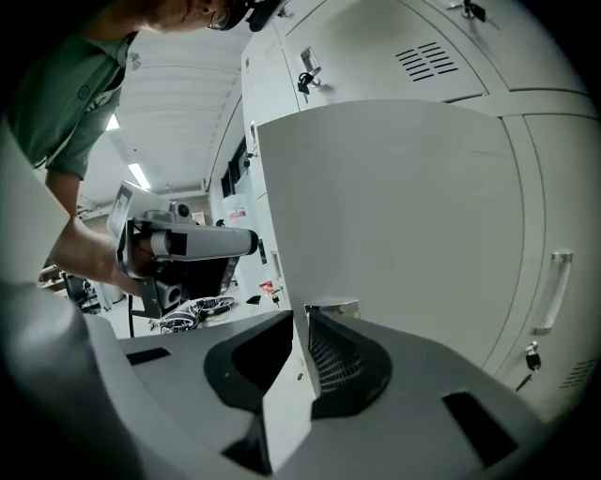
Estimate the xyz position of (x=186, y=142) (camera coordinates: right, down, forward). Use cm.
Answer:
(-215.7, -186.6, 193.3)

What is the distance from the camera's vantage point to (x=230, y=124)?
1.668 m

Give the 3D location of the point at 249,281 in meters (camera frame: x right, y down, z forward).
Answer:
(-0.569, 0.453, 1.503)

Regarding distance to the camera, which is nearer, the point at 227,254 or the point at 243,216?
the point at 227,254

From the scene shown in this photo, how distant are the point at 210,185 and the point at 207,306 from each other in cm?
335.8

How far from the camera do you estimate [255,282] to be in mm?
1543

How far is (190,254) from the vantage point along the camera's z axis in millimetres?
105

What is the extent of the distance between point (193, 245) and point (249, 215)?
1.582 metres

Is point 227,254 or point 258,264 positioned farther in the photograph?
point 258,264

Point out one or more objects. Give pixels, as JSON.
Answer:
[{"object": "door", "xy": [376, 206]}]

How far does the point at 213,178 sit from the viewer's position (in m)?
3.308

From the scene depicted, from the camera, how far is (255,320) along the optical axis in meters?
0.090

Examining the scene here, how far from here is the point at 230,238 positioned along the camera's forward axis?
0.393 ft

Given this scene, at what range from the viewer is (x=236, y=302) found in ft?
5.654

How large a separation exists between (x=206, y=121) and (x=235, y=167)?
1.173m

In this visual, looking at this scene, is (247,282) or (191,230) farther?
(247,282)

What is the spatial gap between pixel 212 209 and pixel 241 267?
311.4 cm

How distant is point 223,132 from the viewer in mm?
1845
